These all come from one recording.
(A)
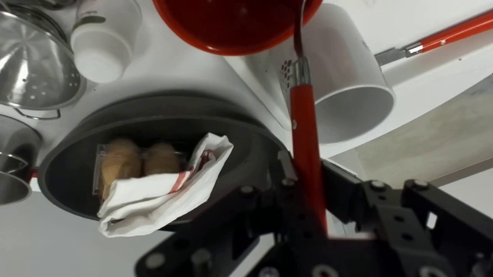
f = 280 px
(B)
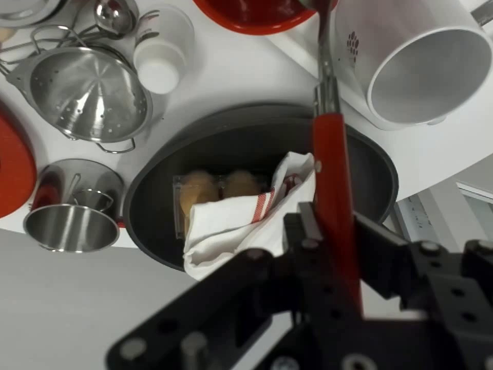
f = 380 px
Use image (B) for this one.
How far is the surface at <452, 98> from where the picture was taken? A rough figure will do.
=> about 272 mm
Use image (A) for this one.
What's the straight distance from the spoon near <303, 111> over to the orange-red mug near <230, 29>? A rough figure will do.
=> about 67 mm
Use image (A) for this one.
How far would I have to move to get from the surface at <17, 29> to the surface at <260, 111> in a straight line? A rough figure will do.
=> about 247 mm
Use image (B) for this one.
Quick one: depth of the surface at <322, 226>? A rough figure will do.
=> about 149 mm
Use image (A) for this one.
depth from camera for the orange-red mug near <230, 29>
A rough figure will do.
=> about 169 mm
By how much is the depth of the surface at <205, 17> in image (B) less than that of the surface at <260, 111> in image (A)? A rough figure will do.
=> 61 mm
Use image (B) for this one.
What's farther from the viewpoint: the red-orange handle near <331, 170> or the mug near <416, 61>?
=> the mug
